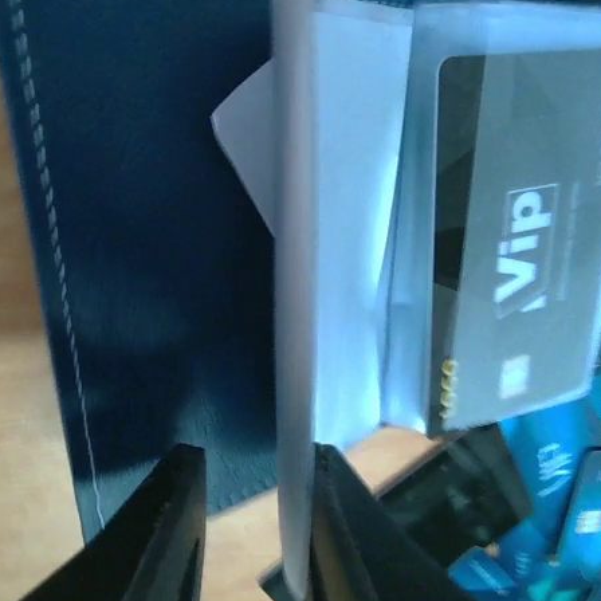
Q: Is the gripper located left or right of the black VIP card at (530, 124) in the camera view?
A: left
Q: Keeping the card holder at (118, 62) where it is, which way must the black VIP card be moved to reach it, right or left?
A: left
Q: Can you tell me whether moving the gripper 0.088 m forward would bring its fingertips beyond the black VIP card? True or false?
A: true
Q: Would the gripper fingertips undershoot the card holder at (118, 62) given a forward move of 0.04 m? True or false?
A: false
